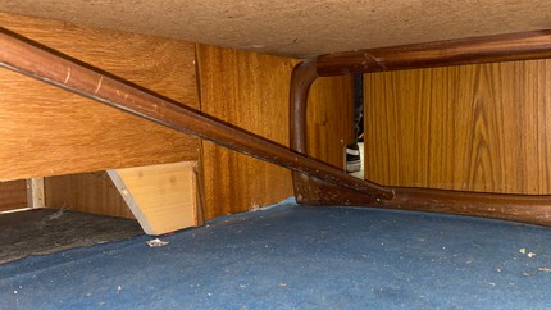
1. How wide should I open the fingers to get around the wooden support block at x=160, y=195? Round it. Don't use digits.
Sixteen centimetres
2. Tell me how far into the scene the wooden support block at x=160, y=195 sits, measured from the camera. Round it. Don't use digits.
One hundred two centimetres
